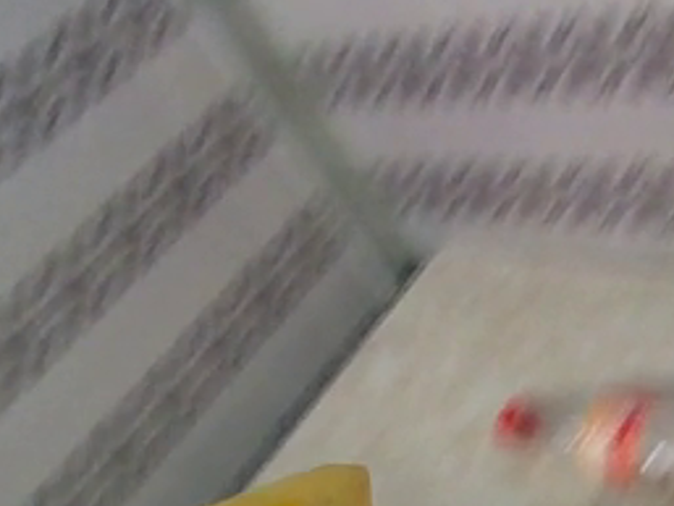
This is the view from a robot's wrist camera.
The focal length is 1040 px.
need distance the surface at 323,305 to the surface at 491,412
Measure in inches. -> My estimate is 10.6 in.
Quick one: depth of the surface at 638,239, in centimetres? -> I'd estimate 80.8 cm.
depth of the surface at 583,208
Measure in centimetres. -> 82.5 cm.
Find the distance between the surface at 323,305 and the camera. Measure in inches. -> About 40.2 in from the camera.
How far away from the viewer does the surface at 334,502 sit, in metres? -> Close to 0.084 m.
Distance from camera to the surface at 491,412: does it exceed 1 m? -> No.
